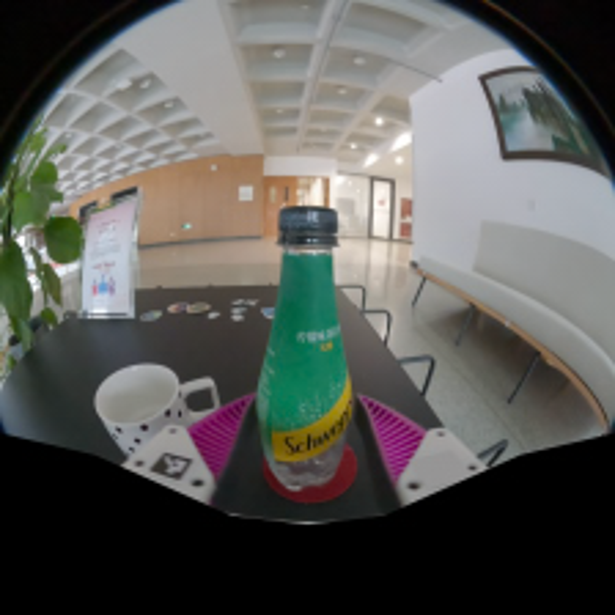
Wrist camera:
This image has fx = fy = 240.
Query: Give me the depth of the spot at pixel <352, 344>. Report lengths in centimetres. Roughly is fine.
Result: 43
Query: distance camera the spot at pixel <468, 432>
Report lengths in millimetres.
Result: 578
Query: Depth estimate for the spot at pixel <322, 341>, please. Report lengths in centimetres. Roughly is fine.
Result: 11
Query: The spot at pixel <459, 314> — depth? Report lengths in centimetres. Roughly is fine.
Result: 168
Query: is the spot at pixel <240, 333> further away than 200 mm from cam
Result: Yep.
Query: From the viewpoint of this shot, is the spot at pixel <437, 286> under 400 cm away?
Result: Yep.
